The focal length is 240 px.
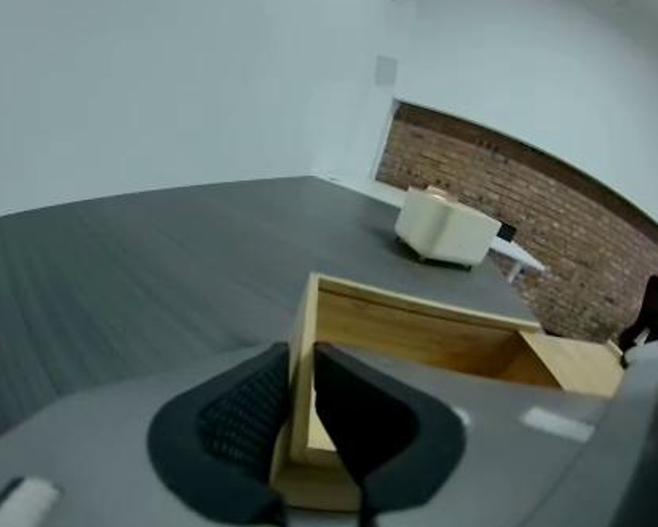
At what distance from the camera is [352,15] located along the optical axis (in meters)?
0.709

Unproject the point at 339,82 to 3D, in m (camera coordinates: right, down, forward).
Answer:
(0.064, -0.794, 0.894)

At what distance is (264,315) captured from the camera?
0.725 ft

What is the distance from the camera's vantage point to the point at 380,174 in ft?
5.731

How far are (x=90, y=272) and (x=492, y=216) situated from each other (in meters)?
2.049

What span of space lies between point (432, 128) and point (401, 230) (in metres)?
1.448

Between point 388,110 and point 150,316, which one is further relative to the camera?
point 388,110

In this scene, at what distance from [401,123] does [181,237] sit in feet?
5.808

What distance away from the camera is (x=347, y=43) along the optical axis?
2.611ft

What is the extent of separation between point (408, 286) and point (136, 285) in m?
0.348

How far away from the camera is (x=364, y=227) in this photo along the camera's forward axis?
0.569 meters

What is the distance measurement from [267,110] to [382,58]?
1205 mm

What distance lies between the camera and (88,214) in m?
0.233

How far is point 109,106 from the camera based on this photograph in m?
0.227

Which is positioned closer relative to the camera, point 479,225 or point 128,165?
point 128,165

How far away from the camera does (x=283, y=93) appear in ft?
1.965

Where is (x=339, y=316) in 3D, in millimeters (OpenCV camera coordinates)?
(7, 35, 159)

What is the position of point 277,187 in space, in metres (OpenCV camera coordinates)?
(-0.146, -0.214, 0.651)

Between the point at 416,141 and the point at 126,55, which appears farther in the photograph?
the point at 416,141

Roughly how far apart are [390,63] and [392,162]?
69.4 centimetres

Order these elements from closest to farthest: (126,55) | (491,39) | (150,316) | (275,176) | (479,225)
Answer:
(150,316)
(126,55)
(479,225)
(275,176)
(491,39)

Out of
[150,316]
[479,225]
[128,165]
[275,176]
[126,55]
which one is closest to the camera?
[150,316]

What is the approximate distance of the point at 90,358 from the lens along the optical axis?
0.115m
